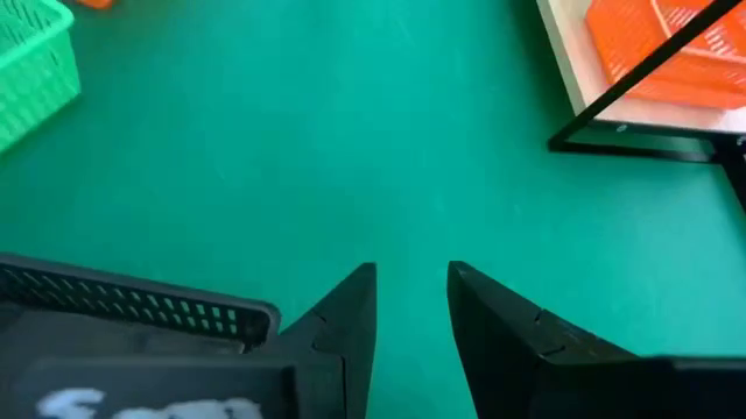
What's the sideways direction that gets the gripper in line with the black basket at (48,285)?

left

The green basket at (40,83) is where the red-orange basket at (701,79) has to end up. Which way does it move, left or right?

left

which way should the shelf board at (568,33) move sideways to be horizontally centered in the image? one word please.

left

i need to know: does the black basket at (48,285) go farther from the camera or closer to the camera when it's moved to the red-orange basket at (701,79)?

farther

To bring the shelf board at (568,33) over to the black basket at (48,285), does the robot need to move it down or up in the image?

down

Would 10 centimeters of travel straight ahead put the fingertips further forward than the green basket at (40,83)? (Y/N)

N

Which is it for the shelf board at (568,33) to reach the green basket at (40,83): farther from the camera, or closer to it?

closer

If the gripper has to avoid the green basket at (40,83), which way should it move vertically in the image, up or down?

down

